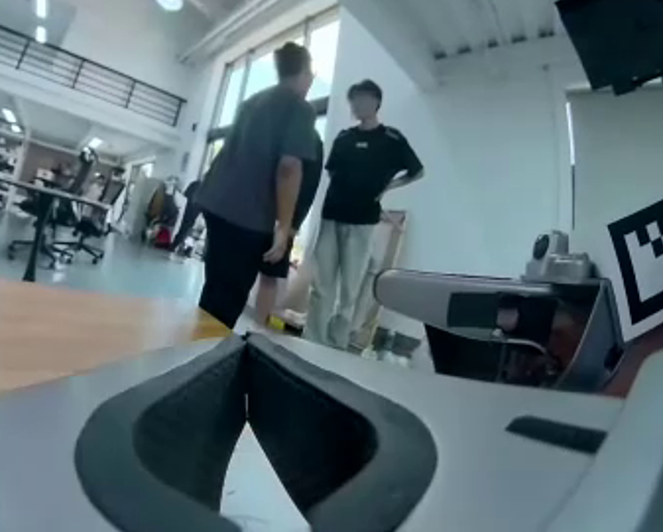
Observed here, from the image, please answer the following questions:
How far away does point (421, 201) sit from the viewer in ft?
8.512

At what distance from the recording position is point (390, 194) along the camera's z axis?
107.99 inches

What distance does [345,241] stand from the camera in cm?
187.8

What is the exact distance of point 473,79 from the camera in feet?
7.534

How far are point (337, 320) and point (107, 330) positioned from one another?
153.8 centimetres

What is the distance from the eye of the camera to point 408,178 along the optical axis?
1.826m

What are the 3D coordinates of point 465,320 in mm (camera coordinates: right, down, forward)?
(76, 32, 177)

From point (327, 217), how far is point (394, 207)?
104.7 cm

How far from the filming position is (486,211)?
2.335 metres

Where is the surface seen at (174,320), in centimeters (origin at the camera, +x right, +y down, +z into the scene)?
(-41.3, 16.6, 75.0)

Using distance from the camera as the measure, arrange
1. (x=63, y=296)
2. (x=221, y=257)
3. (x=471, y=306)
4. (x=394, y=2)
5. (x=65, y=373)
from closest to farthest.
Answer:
(x=471, y=306), (x=65, y=373), (x=63, y=296), (x=221, y=257), (x=394, y=2)

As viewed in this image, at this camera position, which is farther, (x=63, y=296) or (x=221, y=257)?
(x=221, y=257)

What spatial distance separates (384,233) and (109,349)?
2.434 m

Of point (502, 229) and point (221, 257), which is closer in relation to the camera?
point (221, 257)

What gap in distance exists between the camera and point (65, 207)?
6.102 ft

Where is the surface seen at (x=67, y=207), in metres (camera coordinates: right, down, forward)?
(-2.225, -0.388, 1.875)

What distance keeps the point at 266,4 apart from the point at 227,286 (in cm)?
449.5

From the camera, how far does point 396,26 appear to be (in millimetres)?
1780

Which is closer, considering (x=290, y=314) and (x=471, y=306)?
(x=471, y=306)

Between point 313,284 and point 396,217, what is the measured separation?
114.7 centimetres

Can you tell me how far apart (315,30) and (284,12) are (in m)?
0.613

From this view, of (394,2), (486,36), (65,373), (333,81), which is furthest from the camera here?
(333,81)

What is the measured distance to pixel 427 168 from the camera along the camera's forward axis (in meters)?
2.565
